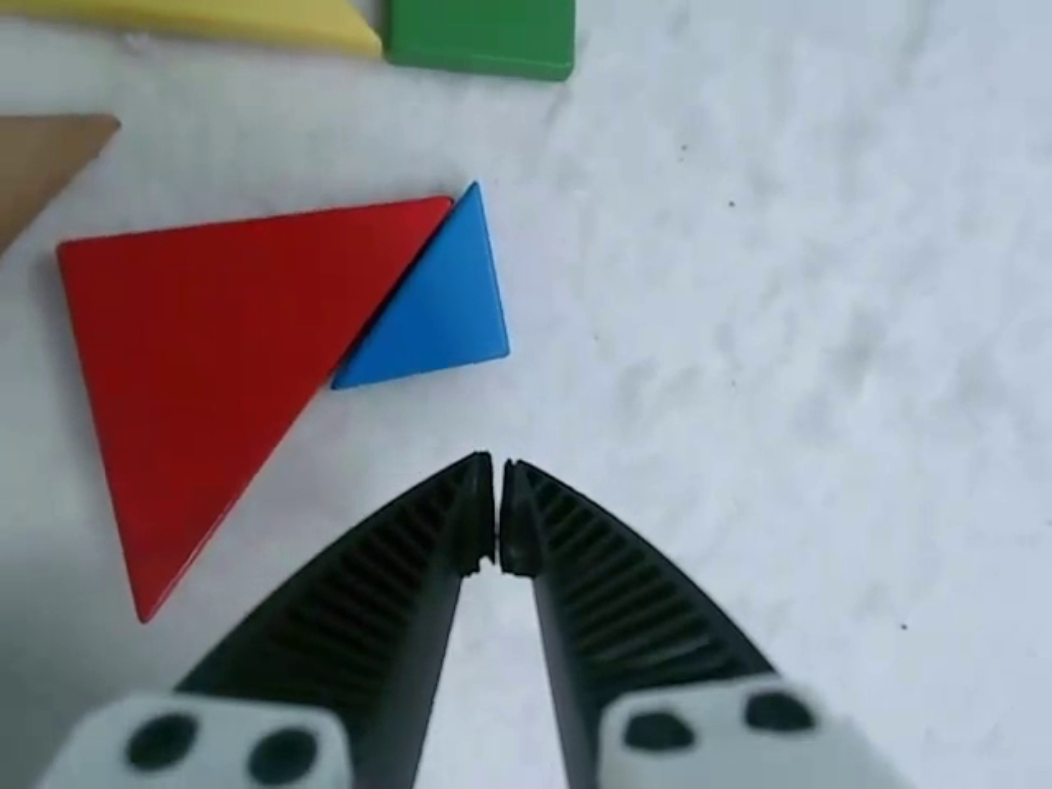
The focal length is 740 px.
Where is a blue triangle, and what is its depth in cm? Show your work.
Pixel: (431, 314)
Endpoints: (401, 283), (504, 356)
Apparent size = sqrt((504 - 401)^2 + (356 - 283)^2) = 126 px
Actual size ≈ 3.3 cm
Depth = focal length * actual size / apparent size = 740 * 3.3 / 126 = 19.4 cm
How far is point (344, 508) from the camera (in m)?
0.203
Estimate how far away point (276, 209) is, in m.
0.198
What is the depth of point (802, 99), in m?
0.231
